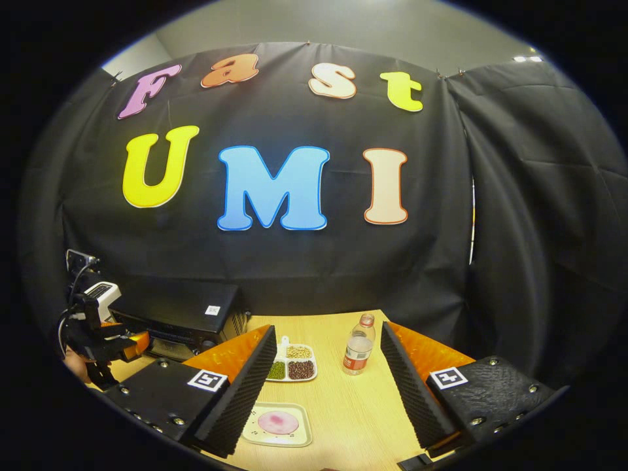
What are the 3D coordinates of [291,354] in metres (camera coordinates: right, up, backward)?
(-0.067, -0.367, -0.484)

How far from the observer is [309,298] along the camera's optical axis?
0.694m

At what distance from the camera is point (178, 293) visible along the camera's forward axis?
18.52 inches

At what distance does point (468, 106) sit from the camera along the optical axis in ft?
1.823

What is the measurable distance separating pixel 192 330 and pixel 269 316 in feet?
1.302

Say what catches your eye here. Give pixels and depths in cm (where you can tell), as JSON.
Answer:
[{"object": "bean dish", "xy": [292, 364], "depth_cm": 44.8}, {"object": "tray", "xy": [276, 424]}]

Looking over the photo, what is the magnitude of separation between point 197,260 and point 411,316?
83.8 centimetres

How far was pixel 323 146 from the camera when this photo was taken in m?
0.604

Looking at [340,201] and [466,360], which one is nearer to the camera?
[466,360]

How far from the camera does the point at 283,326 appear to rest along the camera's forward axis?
64.9cm

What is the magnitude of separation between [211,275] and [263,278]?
7.11 inches

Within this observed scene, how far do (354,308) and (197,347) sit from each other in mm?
559

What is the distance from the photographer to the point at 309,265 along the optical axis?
669mm

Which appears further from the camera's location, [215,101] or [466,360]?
[215,101]

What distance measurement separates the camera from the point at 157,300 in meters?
0.416

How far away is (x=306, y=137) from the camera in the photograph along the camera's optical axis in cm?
59.2

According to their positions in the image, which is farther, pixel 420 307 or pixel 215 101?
pixel 420 307

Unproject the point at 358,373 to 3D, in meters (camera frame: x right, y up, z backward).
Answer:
(0.107, -0.395, -0.412)
